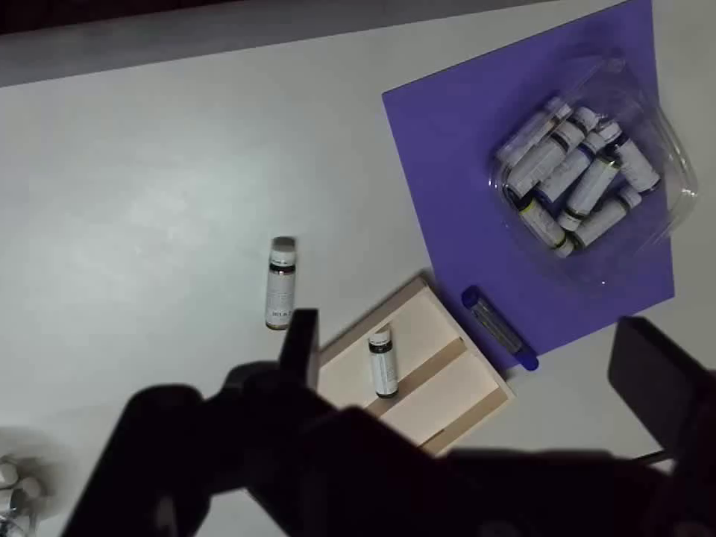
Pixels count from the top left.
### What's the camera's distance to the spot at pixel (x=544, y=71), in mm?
495 mm or so.

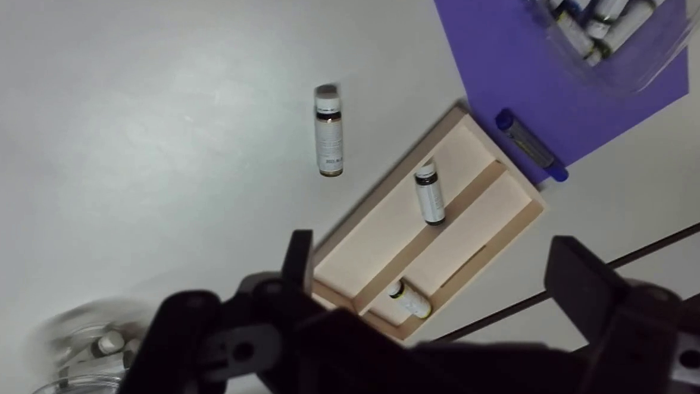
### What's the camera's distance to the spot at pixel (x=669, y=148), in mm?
575 mm or so.

